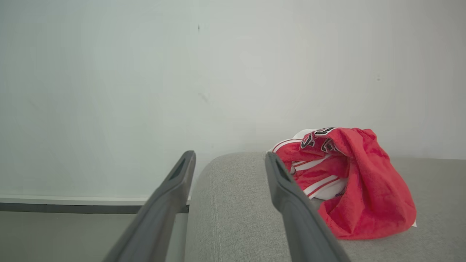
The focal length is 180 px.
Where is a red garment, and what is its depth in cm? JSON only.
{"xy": [369, 212], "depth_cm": 21.8}
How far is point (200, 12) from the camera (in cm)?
39.4
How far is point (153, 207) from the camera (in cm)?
7.0
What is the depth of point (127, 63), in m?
0.418
